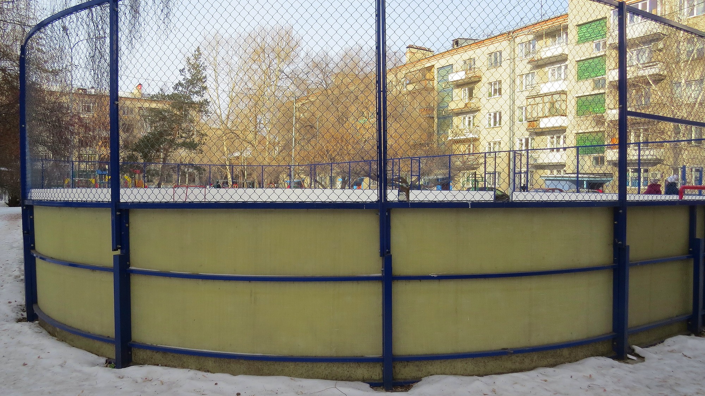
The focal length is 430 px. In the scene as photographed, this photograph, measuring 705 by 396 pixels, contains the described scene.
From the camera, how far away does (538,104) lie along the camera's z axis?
4105mm

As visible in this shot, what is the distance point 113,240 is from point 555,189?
5.55m

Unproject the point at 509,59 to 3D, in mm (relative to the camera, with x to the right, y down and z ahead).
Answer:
(1399, -1233, 3842)

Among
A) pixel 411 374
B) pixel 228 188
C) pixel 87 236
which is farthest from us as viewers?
pixel 228 188

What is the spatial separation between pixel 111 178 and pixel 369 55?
244cm

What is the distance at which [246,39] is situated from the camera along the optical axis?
371cm

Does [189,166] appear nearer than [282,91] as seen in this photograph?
No

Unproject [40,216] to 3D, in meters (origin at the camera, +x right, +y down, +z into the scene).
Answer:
(-3.46, 0.20, 4.78)

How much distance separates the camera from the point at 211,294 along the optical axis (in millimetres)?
3555

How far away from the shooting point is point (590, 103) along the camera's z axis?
431 cm

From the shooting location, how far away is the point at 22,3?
36.6ft

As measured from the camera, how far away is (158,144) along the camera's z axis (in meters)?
4.36

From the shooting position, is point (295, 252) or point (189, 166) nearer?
point (295, 252)

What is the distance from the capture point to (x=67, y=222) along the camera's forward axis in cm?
426

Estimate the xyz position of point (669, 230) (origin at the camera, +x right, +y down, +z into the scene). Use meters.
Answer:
(3.32, 0.34, 4.52)

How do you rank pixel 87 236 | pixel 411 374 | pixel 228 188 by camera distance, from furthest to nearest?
pixel 228 188, pixel 87 236, pixel 411 374

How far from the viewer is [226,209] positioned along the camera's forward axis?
3535 millimetres

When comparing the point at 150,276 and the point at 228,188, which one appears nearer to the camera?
the point at 150,276

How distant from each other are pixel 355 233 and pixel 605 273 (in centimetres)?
240

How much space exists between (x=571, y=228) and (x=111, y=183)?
404 cm

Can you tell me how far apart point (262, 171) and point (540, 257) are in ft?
9.21

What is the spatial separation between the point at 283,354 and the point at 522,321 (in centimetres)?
200

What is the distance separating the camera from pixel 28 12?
1126cm
